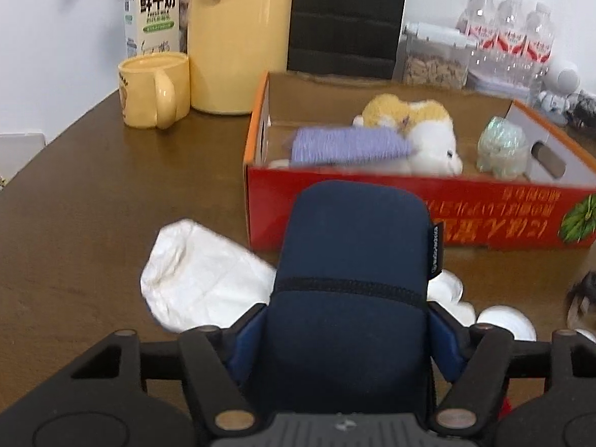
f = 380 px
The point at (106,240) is 0 cm above the table.
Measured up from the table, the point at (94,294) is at 0 cm.
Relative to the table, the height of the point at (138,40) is 9 cm.
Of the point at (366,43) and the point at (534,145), the point at (534,145) is lower.
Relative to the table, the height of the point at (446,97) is 6 cm.
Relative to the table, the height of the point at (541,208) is 5 cm.
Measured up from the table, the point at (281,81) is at 6 cm.
